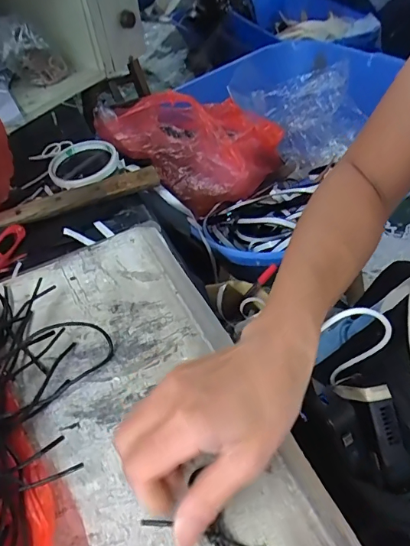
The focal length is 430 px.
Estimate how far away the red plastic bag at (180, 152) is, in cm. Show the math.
Edges: (96, 132), (283, 132)
Real size ≈ 32.3 cm
Size in the image = 283 - 96 = 187 px
Depth = focal length · real size / size in the image = 430 · 32.3 / 187 = 74.3 cm
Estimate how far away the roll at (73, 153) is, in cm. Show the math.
Edges: (48, 174), (118, 153)
Real size ≈ 9.0 cm
Size in the image = √((118 - 48)² + (174 - 153)²) = 73 px
Depth = focal length · real size / size in the image = 430 · 9.0 / 73 = 53.0 cm
